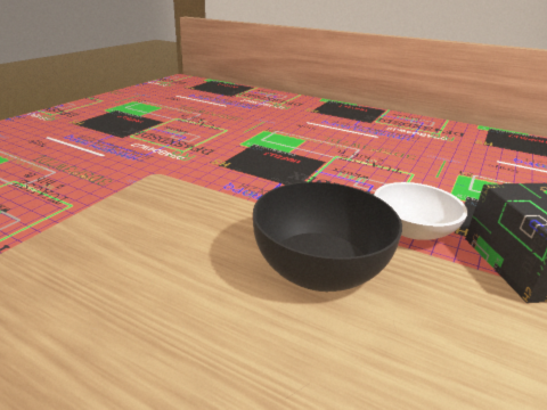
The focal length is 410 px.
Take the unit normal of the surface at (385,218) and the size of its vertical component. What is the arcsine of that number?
6 deg.
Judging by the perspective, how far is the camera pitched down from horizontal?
30 deg.
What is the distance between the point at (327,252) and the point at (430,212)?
124 mm.
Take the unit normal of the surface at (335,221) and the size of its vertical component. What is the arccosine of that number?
57 deg.
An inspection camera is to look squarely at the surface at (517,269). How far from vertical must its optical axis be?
90 deg.
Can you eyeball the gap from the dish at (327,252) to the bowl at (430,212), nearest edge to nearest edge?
12 mm.
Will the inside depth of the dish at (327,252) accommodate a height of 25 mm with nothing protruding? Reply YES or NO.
YES.
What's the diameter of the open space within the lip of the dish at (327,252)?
111 mm.
